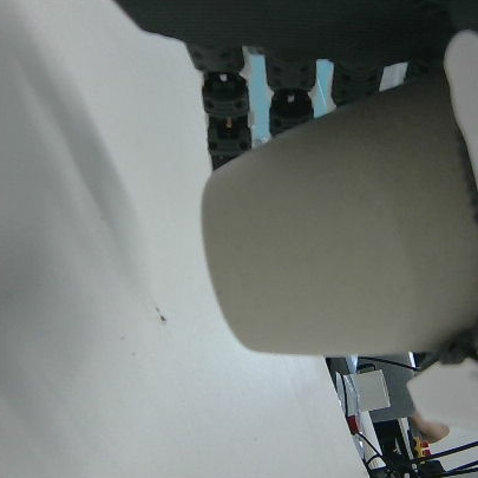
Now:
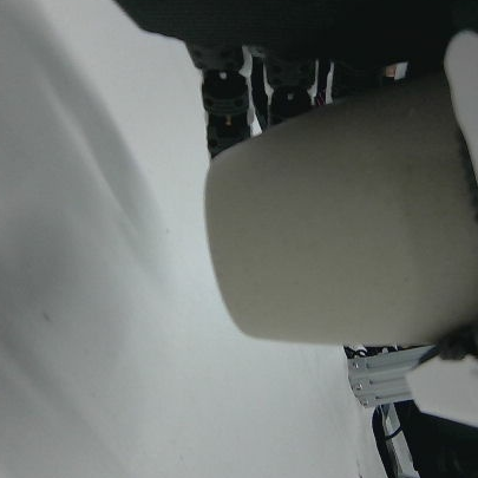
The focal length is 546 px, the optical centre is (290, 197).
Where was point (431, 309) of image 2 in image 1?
moved
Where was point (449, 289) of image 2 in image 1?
moved
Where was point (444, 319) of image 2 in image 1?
moved
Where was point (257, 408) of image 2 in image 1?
out of view
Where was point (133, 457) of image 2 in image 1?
out of view
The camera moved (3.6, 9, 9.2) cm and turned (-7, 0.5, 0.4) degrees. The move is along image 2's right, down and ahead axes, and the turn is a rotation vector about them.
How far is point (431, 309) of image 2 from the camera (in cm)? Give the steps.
In image 1: it moved, so can't triangulate
Depth ~ 10.4 cm
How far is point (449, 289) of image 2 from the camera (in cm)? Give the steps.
In image 1: it moved, so can't triangulate
Depth ~ 10.1 cm
